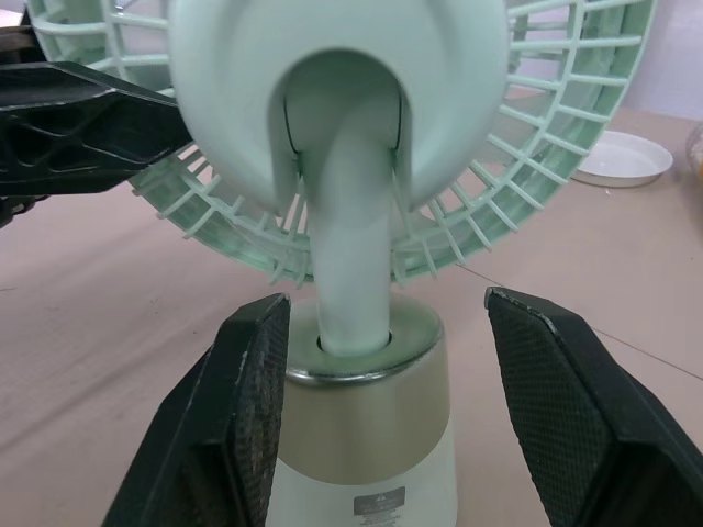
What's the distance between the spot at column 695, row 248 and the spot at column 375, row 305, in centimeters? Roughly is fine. 30cm
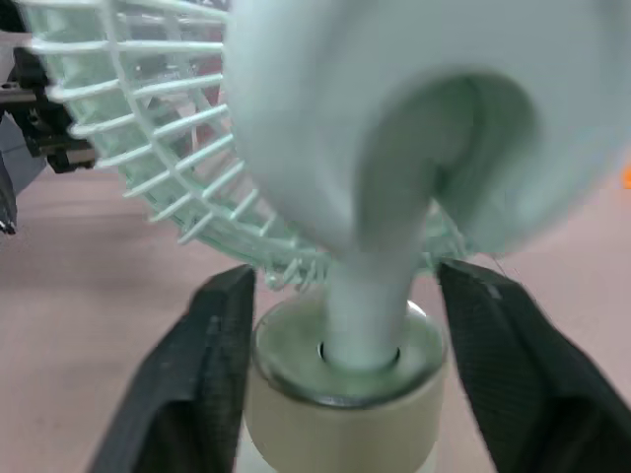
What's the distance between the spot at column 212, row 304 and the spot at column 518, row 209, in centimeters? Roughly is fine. 5cm
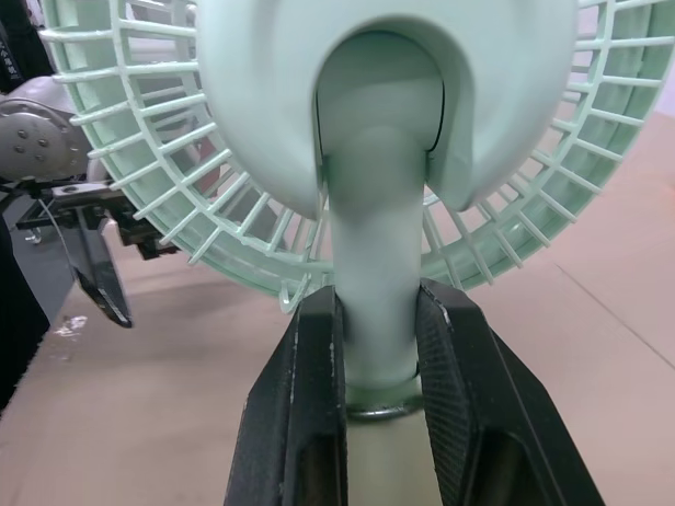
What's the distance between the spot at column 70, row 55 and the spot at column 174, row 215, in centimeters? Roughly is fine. 4cm
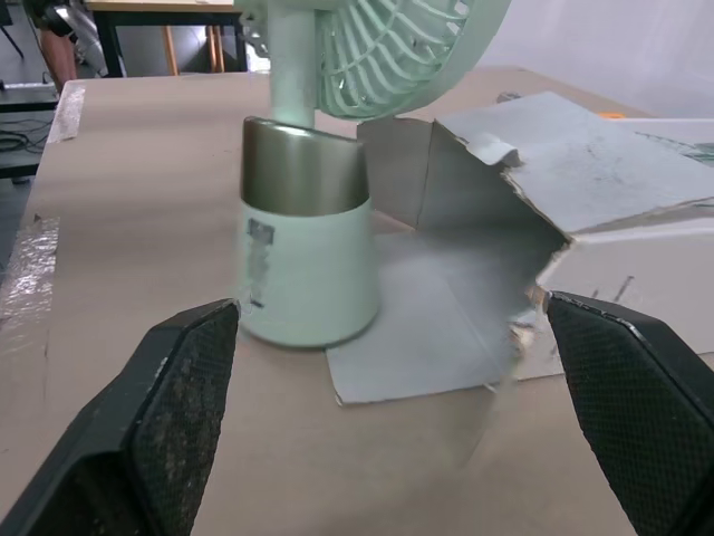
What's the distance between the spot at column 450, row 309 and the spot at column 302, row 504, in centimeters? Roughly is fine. 13cm
